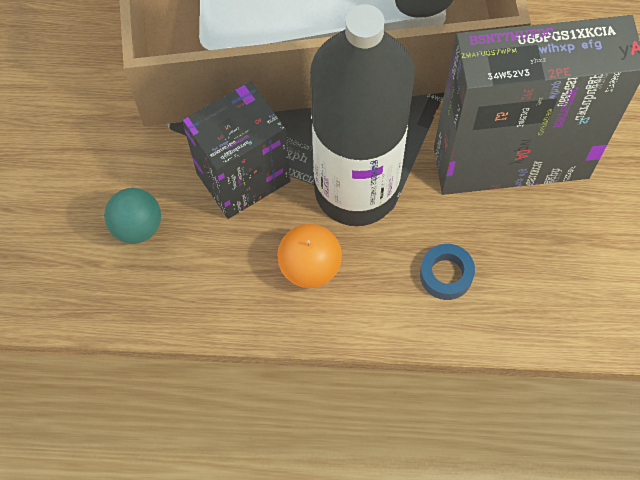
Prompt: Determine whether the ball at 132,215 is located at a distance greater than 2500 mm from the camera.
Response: No.

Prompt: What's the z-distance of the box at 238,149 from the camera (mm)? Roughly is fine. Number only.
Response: 1004

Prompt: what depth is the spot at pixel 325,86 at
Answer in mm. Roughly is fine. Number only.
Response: 884

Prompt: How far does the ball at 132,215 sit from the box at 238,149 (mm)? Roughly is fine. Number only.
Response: 133

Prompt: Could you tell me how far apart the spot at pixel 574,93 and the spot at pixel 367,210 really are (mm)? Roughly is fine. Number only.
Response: 239

